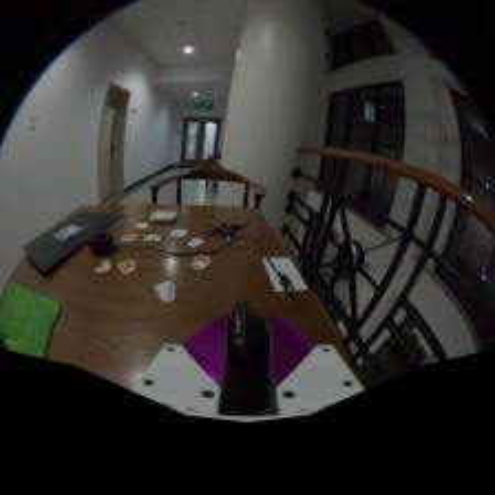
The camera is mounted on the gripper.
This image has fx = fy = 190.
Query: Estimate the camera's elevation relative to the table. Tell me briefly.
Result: The camera is at 8in.
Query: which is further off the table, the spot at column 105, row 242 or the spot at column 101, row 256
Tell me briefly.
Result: The spot at column 105, row 242 is higher.
